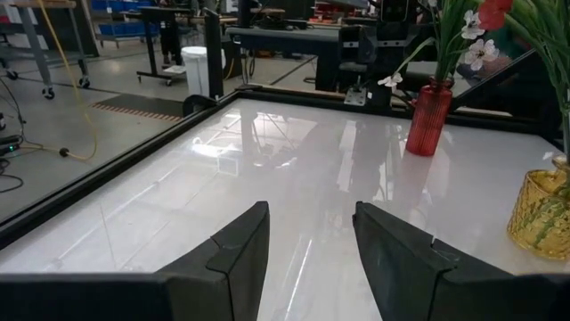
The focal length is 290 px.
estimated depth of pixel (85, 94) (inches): 139.8
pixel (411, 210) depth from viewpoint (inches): 14.6
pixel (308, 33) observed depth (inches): 38.8
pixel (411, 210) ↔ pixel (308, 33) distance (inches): 31.5
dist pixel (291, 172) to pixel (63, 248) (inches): 11.4
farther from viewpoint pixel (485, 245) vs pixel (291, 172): pixel (291, 172)
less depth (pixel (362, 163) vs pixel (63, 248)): pixel (63, 248)
